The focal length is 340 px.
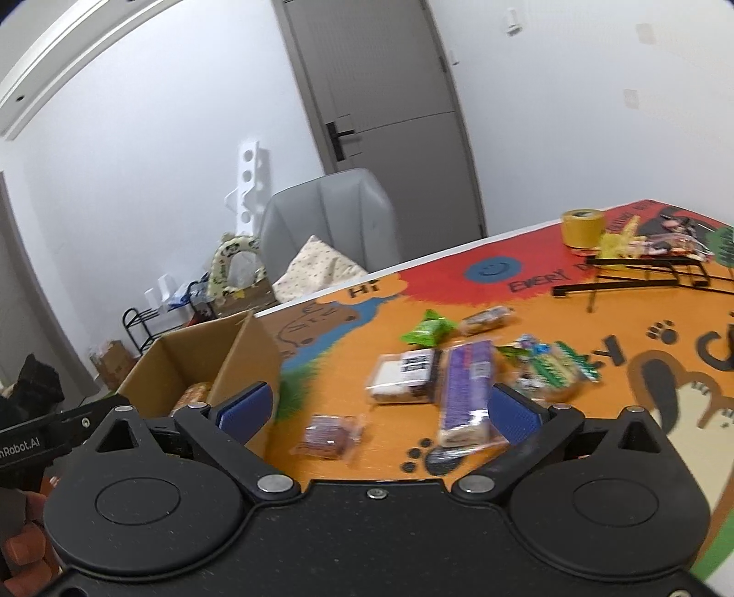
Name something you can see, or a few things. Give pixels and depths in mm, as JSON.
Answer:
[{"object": "green-striped packet", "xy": [551, 370], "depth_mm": 276}, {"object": "reddish packet", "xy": [328, 434], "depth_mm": 287}, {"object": "white-and-black packet", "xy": [406, 374], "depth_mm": 321}, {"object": "box", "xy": [207, 358], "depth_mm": 401}, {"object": "purple bar", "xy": [466, 391], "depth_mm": 282}, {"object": "green packet", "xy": [427, 331], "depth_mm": 380}]

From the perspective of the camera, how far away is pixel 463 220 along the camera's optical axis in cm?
208.0

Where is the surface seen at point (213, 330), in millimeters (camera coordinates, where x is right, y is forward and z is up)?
(-199, 386, -33)

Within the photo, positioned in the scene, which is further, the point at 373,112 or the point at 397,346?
the point at 373,112

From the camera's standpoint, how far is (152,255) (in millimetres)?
1901

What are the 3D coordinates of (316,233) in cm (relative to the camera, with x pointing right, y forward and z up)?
(-20.6, 114.1, 23.9)

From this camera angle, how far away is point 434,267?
596 millimetres

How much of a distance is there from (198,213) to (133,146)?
0.674 meters

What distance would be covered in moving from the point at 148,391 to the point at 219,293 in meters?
1.498

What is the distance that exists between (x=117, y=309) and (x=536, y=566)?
277.2 cm

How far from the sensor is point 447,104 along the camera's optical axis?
1758mm

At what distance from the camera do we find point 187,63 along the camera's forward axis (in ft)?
4.722

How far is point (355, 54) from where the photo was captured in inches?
62.09

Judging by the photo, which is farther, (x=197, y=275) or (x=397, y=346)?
(x=197, y=275)

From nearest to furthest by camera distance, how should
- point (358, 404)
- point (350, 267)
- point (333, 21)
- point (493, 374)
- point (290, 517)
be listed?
point (290, 517) < point (493, 374) < point (358, 404) < point (350, 267) < point (333, 21)

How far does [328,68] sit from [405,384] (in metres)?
1.921

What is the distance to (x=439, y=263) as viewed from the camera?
1.969ft

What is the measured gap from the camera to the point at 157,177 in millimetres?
1705
